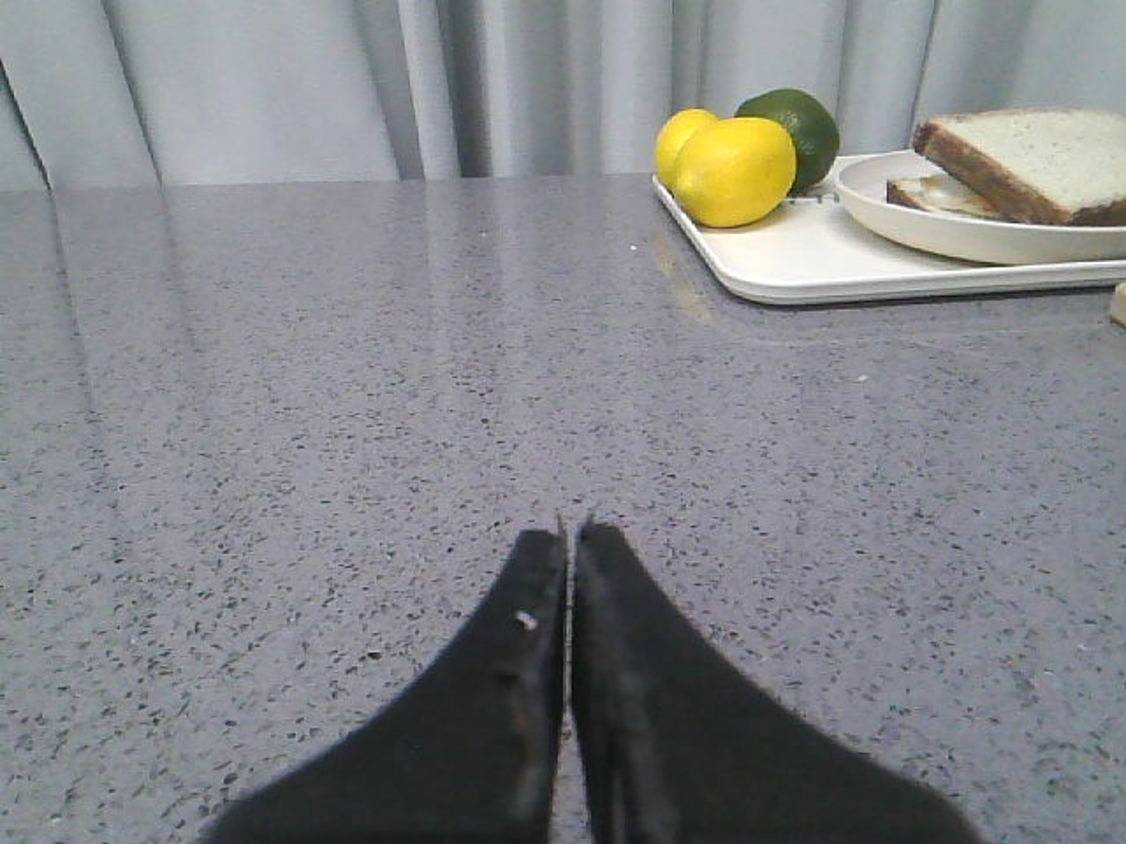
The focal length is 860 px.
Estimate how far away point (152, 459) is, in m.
0.304
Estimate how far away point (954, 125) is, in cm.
46.8
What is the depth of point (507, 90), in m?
0.663
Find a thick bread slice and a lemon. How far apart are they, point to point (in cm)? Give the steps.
Thick bread slice: pixel (1049, 166), depth ≈ 43.9 cm
Lemon: pixel (736, 166), depth ≈ 49.5 cm
Difference in the image plane ≈ 14.7 cm
Depth difference = 49.5 - 43.9 = 5.6 cm
Total distance = sqrt(difference in the image plane^2 + depth difference^2) = sqrt(14.7^2 + 5.6^2) = 15.7 cm
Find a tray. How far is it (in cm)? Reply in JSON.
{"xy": [803, 255], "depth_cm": 47.6}
